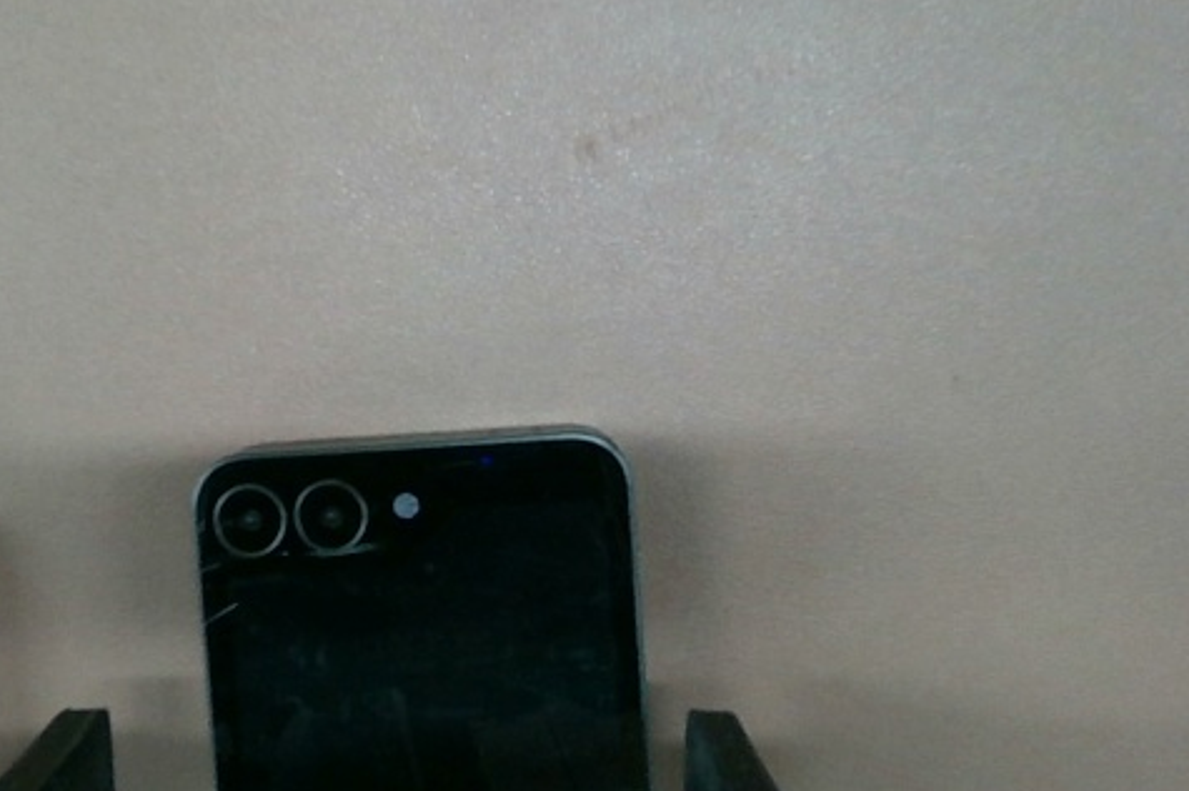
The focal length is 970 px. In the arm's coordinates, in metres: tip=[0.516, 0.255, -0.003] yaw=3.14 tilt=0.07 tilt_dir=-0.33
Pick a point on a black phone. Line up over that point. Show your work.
Black phone: pixel (421, 599)
Where the gripper would land: (400, 733)
Offset right in the image ≈ 0.005 m
Offset up in the image ≈ 0.025 m
Image right, in the arm's axes = (cos(yaw), sin(yaw)) = (cos(3.14), sin(3.14)) = (-1.000, 0.002)
Image up, in the arm's axes = (-sin(yaw), cos(yaw)) = (-0.002, -1.000)
Move = offset right * image right + offset up * image up = 0.005 * (-1.000, 0.002) + 0.025 * (-0.002, -1.000) = (-0.005, -0.025) m
Goal = tip + move = (0.516, 0.255) + (-0.005, -0.025) = (0.511, 0.230) m
Length of the move = sqrt((-0.005)^2 + (-0.025)^2) = 0.025 m
Already lined up (within 0.02 m)? 0.025 >= 0.02, so no
